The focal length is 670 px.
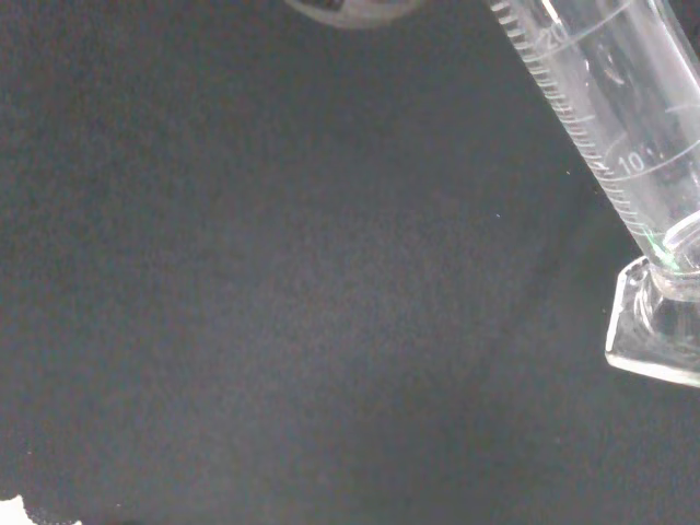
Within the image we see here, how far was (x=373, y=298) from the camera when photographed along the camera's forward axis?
320 millimetres

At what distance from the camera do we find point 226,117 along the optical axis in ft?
0.935

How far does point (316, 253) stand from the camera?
30.9 cm

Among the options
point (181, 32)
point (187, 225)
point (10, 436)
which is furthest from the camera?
point (10, 436)

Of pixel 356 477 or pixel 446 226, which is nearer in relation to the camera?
pixel 446 226

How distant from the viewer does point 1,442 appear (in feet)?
1.051

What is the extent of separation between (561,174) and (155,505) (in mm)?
258

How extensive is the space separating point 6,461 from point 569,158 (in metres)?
0.302

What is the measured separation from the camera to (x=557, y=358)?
342 millimetres

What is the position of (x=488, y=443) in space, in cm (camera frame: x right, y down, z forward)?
(7.1, 9.5, 35.4)

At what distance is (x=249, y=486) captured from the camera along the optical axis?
13.58 inches

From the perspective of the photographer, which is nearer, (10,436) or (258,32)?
(258,32)

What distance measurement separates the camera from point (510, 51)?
0.950 ft

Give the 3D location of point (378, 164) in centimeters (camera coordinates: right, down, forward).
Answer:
(1.2, -4.4, 29.9)

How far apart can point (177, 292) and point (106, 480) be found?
106 millimetres

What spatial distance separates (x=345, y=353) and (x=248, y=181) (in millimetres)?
97

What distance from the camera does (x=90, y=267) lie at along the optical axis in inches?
11.78

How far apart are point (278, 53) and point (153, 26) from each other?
5.0 centimetres

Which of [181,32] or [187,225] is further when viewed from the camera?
[187,225]

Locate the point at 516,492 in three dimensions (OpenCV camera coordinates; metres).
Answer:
(0.089, 0.125, 0.366)

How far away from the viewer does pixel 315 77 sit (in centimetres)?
28.4

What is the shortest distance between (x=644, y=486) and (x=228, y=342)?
0.244 m

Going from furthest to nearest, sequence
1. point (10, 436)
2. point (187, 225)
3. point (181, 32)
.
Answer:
point (10, 436)
point (187, 225)
point (181, 32)
